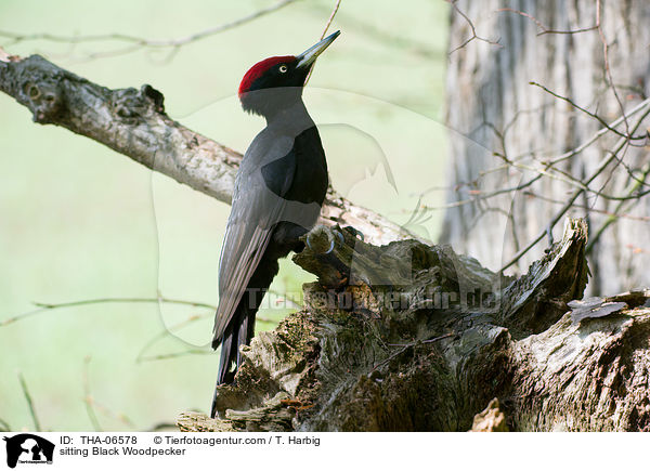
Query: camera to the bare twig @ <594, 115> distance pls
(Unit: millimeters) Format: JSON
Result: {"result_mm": 1118}
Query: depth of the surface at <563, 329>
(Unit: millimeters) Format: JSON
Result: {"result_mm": 900}
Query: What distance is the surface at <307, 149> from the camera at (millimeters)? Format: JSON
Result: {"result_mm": 1002}
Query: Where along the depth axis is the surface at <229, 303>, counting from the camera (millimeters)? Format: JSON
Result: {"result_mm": 1012}
